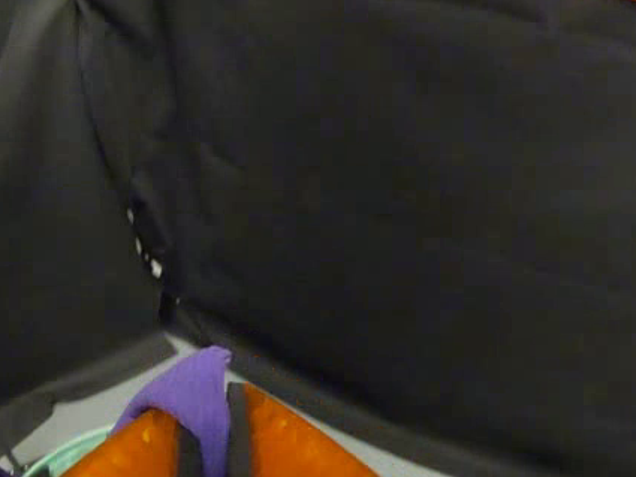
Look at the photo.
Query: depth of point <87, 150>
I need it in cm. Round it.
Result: 95 centimetres
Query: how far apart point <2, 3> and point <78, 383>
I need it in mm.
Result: 1001 millimetres
